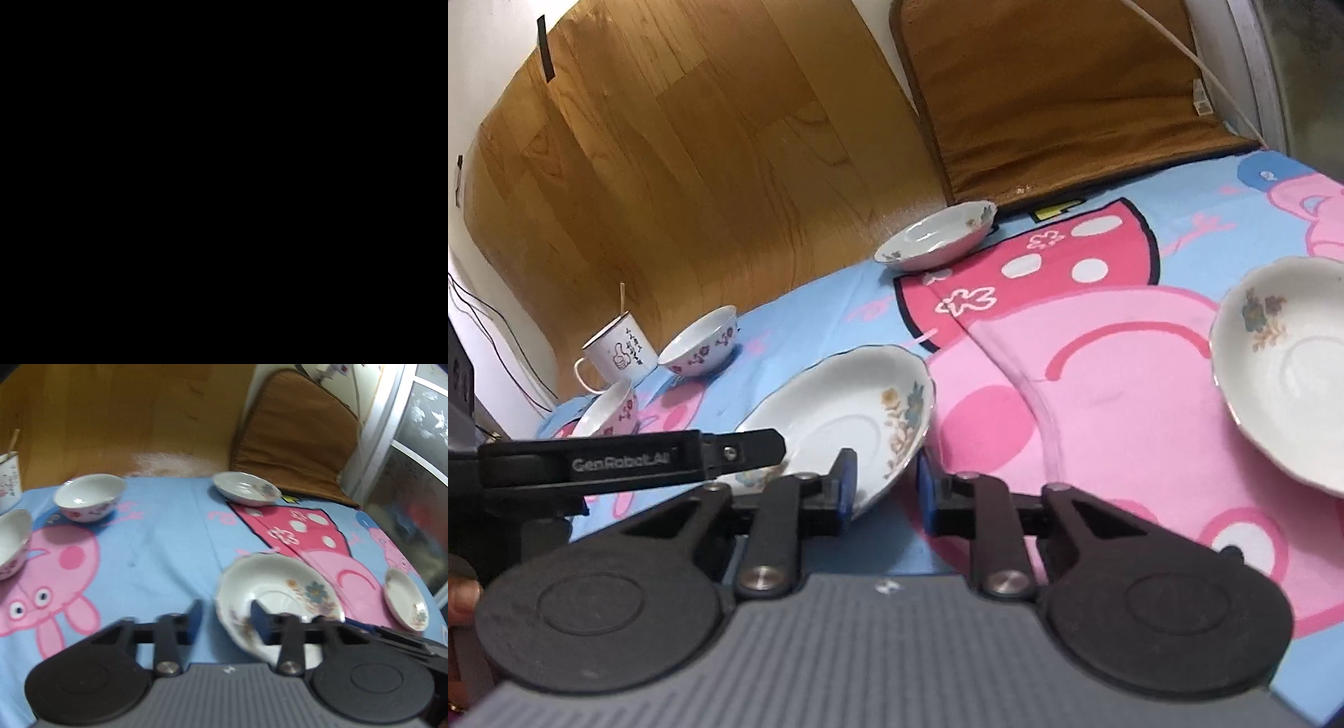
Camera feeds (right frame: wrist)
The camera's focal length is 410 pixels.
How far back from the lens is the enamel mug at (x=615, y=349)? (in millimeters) 463 mm
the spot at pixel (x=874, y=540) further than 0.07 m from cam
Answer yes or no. yes
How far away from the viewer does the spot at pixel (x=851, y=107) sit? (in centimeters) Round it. 41 cm
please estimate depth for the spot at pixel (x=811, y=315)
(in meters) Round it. 0.38 m
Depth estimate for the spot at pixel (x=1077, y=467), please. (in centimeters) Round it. 13 cm
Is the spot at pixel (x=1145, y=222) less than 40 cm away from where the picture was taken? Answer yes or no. yes
